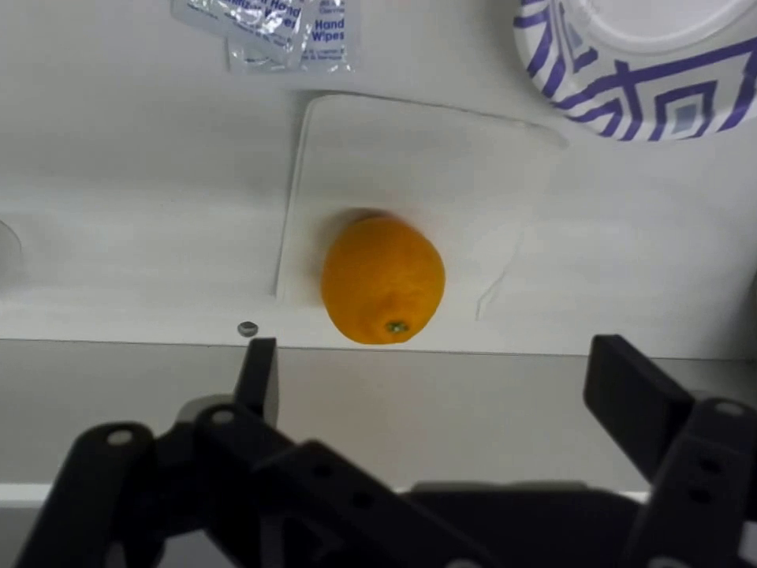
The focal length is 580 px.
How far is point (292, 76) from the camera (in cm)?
25.9
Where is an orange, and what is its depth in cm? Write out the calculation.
Pixel: (383, 269)
Endpoints: (343, 333), (417, 232)
Apparent size = √((417 - 343)² + (333 - 232)²) = 125 px
Real size ≈ 6.1 cm
Distance = focal length × real size / apparent size = 580 × 6.1 / 125 = 28.3 cm
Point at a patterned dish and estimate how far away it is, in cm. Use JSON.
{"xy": [685, 91], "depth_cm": 24.6}
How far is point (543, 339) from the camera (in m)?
0.365
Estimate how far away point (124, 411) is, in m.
0.317
